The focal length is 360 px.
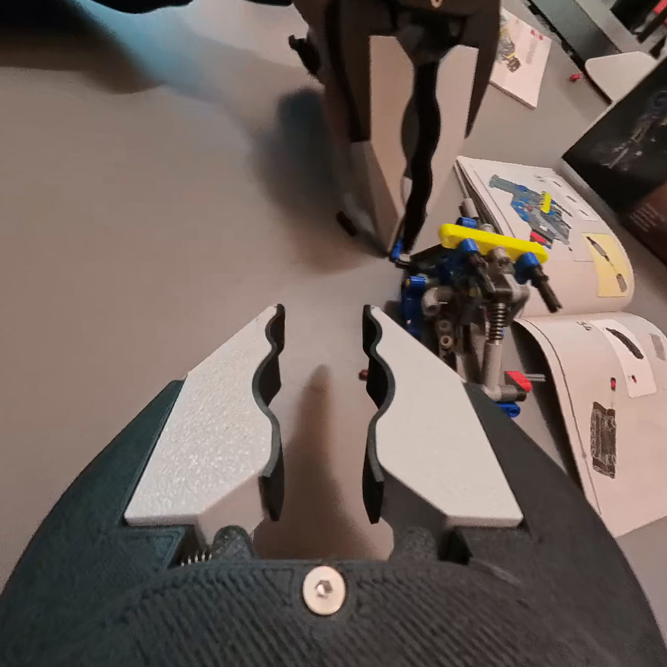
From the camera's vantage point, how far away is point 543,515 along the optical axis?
0.064m

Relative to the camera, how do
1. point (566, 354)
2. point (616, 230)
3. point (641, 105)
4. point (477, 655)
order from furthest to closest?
point (616, 230)
point (641, 105)
point (566, 354)
point (477, 655)

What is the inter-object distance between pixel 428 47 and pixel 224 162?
0.407 ft

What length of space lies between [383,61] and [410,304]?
0.113 metres

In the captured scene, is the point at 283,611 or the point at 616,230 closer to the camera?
the point at 283,611

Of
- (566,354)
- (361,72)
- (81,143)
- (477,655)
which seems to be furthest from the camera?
(566,354)

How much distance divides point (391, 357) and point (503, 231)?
18.3cm

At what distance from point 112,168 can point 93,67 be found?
0.246ft

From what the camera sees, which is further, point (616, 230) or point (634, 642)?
point (616, 230)

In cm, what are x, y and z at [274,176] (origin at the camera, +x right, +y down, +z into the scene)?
(-3.7, -9.5, 22.0)

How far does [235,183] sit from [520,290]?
163 mm

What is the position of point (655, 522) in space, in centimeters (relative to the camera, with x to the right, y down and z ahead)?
(18.4, 10.9, 21.0)

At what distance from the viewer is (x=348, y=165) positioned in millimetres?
223

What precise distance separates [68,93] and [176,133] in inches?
2.32

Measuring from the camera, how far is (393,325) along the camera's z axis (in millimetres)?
118

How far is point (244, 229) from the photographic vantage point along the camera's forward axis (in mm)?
200

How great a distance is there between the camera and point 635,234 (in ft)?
1.029

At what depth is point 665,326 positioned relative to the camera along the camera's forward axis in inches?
11.08

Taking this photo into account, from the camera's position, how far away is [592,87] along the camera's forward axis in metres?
0.399

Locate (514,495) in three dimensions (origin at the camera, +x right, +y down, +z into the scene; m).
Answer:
(0.033, 0.030, 0.067)

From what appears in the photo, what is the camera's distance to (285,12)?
0.934 ft

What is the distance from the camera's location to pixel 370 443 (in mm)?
76

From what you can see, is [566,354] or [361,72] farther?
[566,354]
